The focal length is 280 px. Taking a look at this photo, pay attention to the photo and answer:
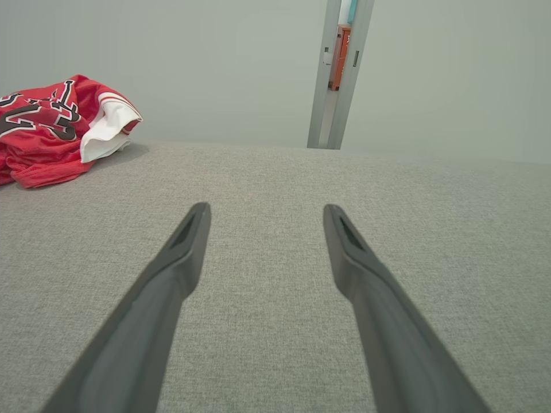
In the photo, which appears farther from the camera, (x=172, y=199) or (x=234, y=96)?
(x=234, y=96)

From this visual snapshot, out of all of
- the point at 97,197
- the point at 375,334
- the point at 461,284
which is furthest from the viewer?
the point at 97,197

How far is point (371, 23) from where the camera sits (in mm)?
635

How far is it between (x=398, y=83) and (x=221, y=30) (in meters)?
0.458

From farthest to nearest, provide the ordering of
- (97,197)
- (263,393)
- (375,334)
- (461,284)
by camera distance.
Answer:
1. (97,197)
2. (461,284)
3. (263,393)
4. (375,334)

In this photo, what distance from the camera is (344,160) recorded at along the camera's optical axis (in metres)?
0.445

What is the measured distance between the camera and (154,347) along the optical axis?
60 mm

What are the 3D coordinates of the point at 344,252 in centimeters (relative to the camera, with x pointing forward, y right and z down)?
(8.6, 2.1, 1.4)

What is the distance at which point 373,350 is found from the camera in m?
0.068

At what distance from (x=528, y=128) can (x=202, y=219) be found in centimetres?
107.4

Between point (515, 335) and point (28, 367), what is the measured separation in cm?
34.4

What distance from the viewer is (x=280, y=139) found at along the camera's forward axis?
2.572 feet

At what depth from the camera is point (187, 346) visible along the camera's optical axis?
187 millimetres

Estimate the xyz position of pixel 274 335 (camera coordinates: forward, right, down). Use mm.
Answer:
(198, -1, 91)

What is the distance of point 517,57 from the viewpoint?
0.702 m

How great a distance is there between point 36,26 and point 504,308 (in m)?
0.951

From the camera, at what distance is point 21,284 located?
0.206 m

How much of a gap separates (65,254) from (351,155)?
41.8 cm

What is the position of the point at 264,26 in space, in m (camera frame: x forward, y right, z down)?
(0.623, -0.024, -0.416)

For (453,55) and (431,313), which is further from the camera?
(453,55)

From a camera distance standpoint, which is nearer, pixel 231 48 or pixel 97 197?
pixel 97 197

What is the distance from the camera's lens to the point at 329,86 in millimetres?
728

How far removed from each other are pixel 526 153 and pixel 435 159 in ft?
2.052
